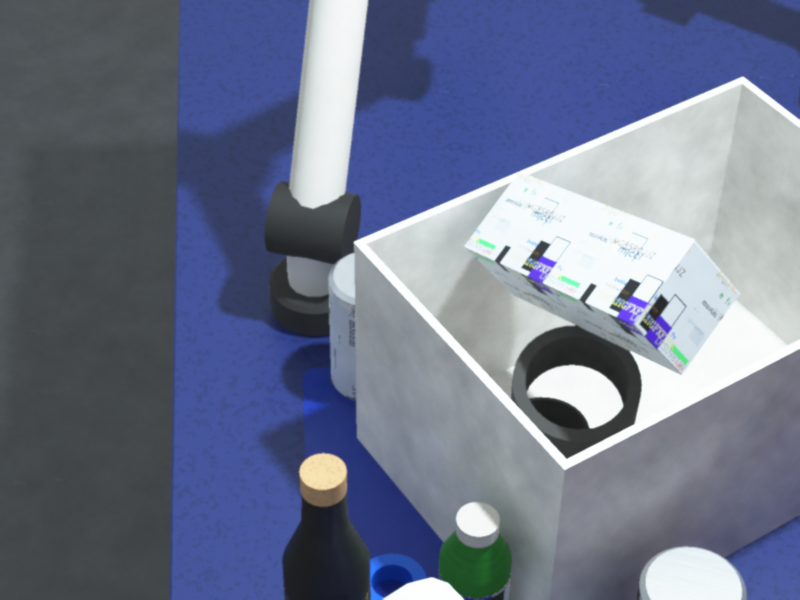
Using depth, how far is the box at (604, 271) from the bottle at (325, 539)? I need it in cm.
27
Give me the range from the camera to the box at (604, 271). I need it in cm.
118
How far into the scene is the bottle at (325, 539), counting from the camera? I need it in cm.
111
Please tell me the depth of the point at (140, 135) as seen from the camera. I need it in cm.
287
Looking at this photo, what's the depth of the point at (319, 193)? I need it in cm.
142
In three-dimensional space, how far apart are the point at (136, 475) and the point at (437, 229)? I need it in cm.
115
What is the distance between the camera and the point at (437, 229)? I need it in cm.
129
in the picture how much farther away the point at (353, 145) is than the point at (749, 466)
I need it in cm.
44
